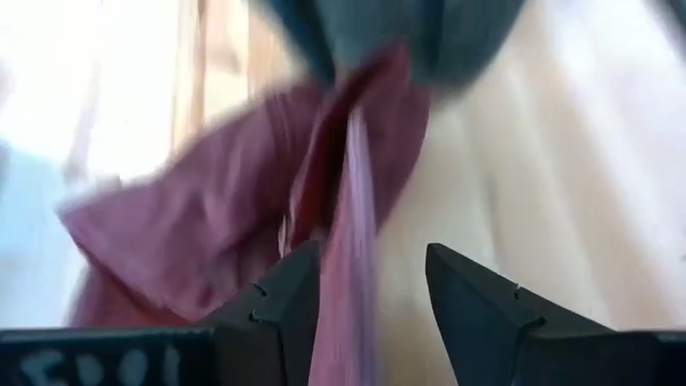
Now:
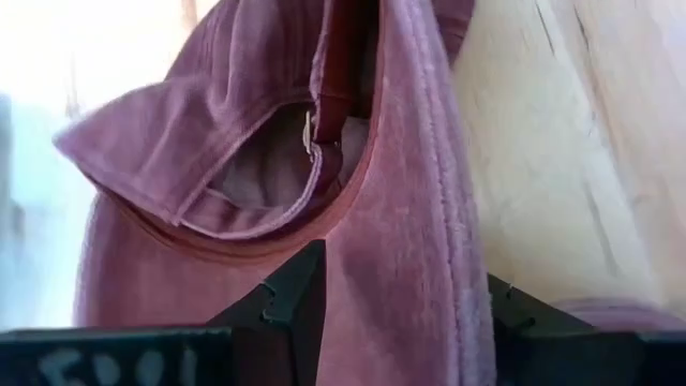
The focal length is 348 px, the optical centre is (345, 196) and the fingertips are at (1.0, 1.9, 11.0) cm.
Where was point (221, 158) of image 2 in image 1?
[209, 253]
